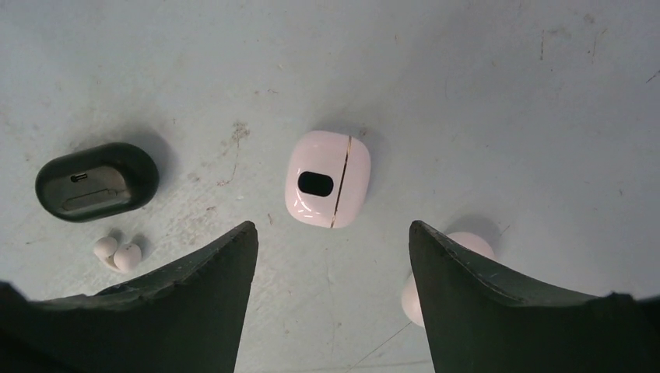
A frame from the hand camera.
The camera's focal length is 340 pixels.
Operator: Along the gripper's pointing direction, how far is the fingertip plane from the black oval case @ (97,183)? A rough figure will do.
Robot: Approximately 3 cm
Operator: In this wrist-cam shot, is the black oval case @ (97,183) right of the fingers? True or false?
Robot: False
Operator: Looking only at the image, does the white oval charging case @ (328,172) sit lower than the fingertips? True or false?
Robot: False
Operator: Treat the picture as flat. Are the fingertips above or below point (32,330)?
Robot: Above
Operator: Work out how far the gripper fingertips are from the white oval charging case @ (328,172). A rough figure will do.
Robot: Approximately 4 cm
